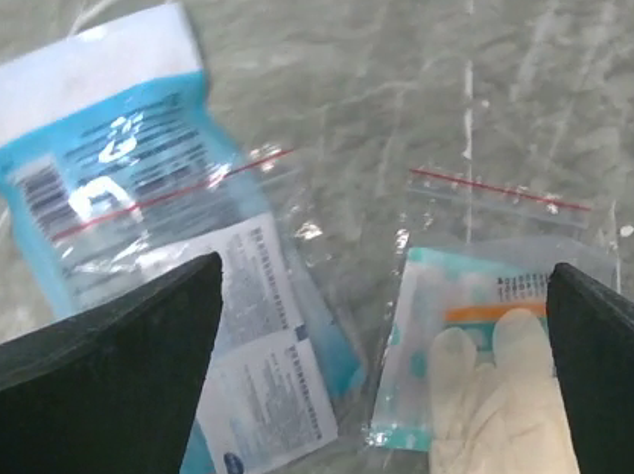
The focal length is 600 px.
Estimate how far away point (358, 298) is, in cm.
25.8
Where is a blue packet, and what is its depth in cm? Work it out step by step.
Location: (107, 157)
Opposite edges: (53, 309), (268, 201)
Size in the image = sqrt((268 - 53)**2 + (309 - 201)**2) = 241 px
True size ~ 8.8 cm
Distance from the camera = focal length * true size / size in the image = 600 * 8.8 / 241 = 21.9 cm
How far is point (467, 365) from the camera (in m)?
0.27
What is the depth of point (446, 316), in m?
0.26
